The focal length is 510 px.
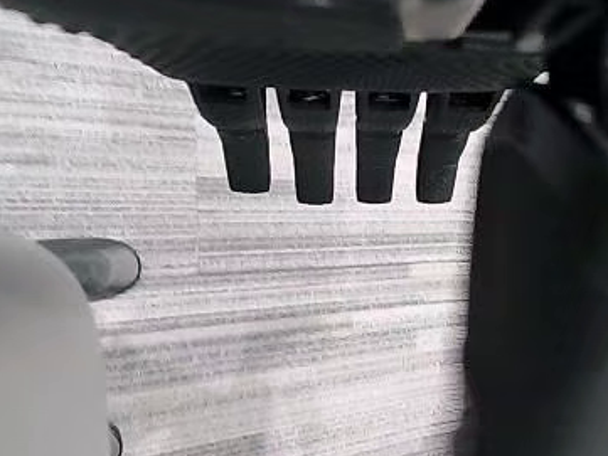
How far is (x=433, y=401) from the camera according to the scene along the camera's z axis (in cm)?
67.2

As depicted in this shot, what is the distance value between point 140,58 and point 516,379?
73 mm

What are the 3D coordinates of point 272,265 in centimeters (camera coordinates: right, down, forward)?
(-3.7, 4.5, 61.4)

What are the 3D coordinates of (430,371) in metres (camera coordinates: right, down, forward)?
(0.173, 0.196, 0.673)

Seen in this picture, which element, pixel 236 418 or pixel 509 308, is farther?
pixel 236 418

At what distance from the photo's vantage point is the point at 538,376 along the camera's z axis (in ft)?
0.226

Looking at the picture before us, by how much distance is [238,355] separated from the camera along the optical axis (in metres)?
0.595

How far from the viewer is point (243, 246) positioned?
0.603 m

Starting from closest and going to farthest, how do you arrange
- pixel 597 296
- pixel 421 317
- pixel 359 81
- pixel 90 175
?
1. pixel 597 296
2. pixel 359 81
3. pixel 90 175
4. pixel 421 317

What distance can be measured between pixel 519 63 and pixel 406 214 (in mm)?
622

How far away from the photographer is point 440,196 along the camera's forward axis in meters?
0.161

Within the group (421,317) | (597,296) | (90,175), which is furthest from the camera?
(421,317)

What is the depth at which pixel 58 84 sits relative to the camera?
0.558m

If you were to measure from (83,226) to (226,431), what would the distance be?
0.273 meters

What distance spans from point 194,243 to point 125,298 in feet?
0.301

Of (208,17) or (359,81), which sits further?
(359,81)

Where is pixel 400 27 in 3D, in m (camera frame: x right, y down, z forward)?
(0.011, -0.023, 0.058)

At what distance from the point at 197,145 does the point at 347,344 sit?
0.298 metres

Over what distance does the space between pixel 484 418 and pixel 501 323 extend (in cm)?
2.4

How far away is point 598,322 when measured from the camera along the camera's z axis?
0.058m

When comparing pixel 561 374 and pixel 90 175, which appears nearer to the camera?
pixel 561 374

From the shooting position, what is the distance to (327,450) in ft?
2.041

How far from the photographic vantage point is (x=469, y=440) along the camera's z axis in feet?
0.294
